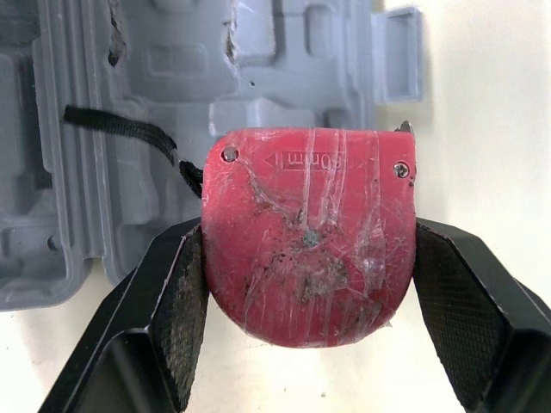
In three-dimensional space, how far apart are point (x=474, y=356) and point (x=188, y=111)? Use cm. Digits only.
12.9
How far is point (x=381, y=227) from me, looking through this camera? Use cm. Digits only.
8.5
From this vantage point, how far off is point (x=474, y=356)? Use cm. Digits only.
6.5
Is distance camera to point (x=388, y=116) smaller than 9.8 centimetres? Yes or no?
no
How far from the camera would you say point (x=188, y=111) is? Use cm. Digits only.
14.3
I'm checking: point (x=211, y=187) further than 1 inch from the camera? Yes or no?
yes
